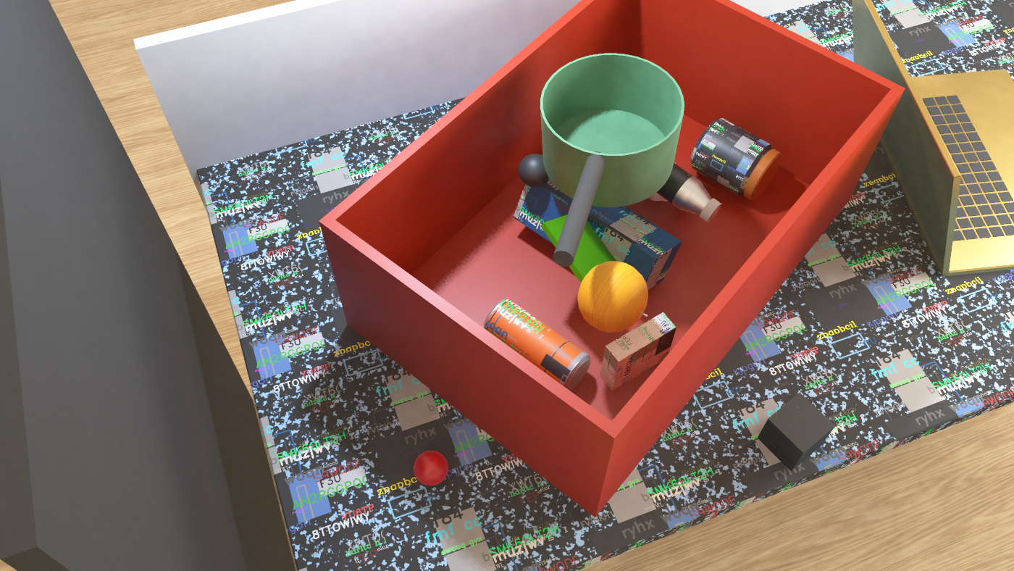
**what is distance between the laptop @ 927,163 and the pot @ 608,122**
39.8 cm

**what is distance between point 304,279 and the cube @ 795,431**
65.0 cm

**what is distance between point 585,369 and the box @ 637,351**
7.8 cm

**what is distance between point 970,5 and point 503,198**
88.2 cm

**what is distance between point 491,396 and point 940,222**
61.7 cm

